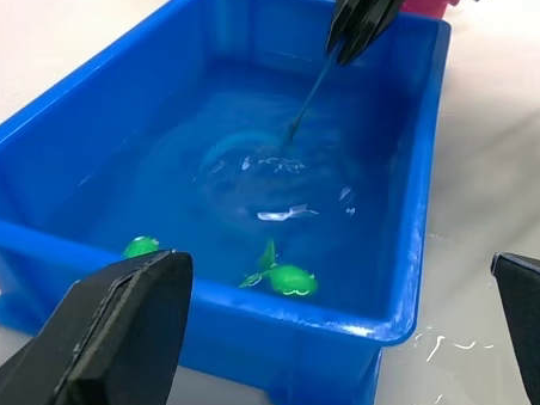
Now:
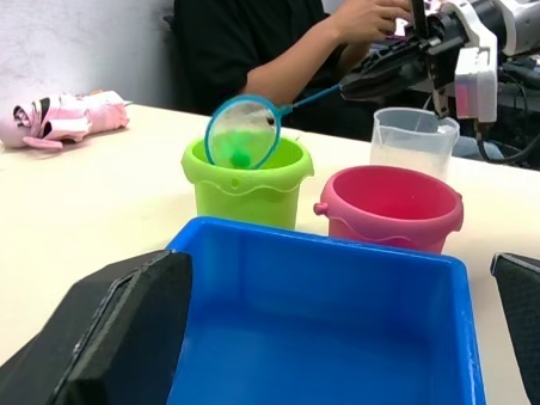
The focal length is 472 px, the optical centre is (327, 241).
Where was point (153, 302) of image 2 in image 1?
on the gripper
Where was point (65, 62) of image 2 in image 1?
out of view
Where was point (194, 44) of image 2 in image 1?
out of view
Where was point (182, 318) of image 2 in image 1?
on the gripper
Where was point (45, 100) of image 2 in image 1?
out of view
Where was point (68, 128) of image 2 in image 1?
out of view
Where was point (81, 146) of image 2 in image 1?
out of view
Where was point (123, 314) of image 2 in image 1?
on the gripper
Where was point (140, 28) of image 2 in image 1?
out of view
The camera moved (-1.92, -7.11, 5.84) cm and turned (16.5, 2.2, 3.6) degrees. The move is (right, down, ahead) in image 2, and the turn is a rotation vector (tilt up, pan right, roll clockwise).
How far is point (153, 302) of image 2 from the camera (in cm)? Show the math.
In image 1: it moves with the camera, so can't triangulate
Estimated depth ≈ 7.3 cm
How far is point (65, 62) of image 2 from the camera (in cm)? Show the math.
In image 1: out of view, so can't triangulate
Estimated depth ≈ 73.4 cm
